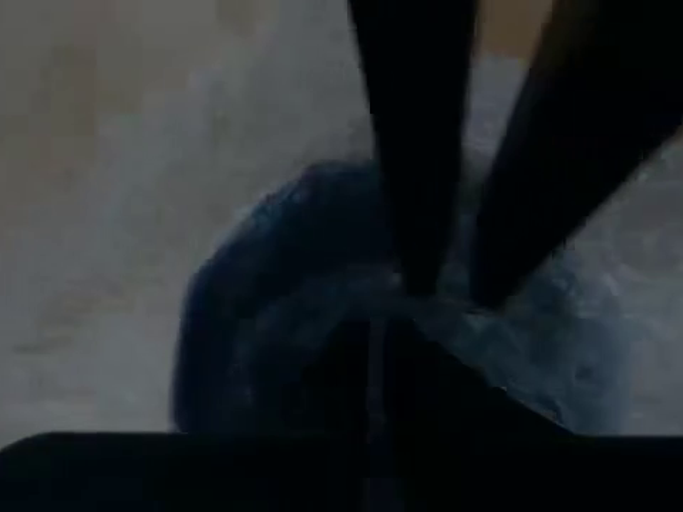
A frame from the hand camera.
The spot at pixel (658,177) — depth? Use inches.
7.8

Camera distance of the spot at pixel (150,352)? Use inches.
6.8

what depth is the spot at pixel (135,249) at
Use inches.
6.7

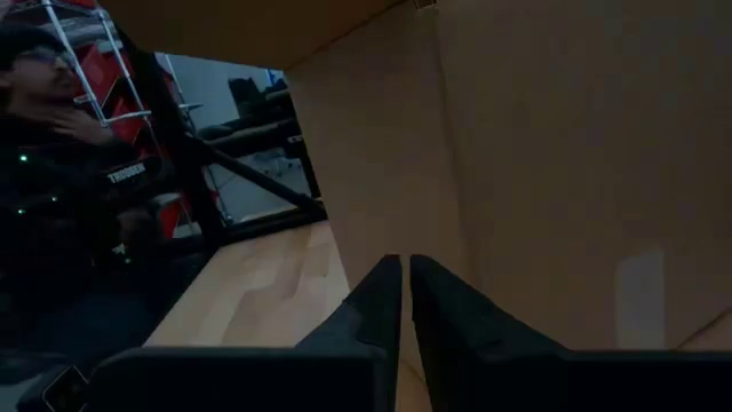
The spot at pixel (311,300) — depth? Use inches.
19.6

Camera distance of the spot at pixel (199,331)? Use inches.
19.2

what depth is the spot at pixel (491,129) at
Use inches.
6.0

